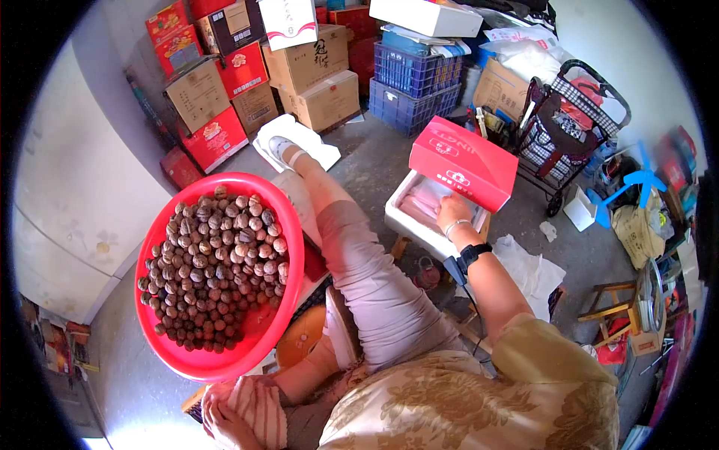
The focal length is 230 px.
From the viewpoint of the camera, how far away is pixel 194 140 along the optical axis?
0.92 m

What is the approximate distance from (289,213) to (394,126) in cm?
105.8

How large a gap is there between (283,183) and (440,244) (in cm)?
55.7

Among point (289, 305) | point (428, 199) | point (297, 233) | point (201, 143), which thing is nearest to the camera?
point (289, 305)

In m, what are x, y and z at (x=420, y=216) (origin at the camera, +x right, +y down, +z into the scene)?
(0.141, -0.031, 0.575)

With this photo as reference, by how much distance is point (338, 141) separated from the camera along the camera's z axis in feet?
4.22

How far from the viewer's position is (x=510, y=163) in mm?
526

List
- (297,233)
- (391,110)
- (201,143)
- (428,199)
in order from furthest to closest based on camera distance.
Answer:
(391,110) → (201,143) → (428,199) → (297,233)

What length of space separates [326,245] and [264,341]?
0.28m

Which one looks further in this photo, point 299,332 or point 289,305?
point 299,332

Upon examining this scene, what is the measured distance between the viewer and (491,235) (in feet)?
3.63

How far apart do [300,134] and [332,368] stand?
1158 mm

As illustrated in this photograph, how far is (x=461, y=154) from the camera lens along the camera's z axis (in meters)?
0.54

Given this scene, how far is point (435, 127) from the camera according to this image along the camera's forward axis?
58.5 centimetres

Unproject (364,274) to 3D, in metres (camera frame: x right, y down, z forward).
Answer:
(-0.002, 0.098, 0.486)

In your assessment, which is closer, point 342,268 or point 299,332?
point 342,268

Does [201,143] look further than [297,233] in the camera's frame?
Yes

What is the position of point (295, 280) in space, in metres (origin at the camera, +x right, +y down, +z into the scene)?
(-0.132, 0.098, 0.421)

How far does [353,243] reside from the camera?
520 mm

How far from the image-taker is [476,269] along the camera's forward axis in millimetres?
412

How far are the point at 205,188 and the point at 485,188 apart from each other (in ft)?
2.60

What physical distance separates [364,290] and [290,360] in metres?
0.33

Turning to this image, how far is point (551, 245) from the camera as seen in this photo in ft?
3.33
